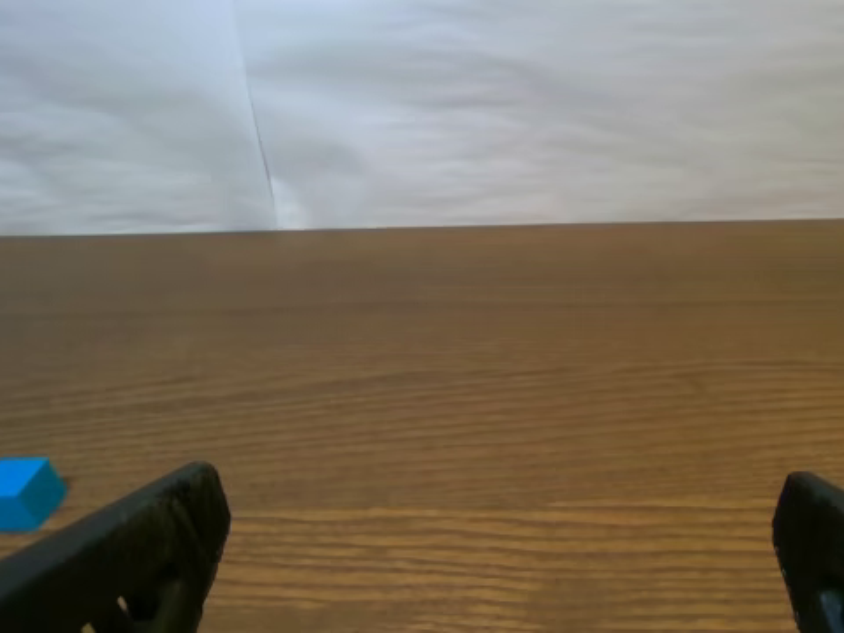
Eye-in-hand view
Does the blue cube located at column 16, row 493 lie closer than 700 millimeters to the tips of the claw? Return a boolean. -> True
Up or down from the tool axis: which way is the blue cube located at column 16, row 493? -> Down
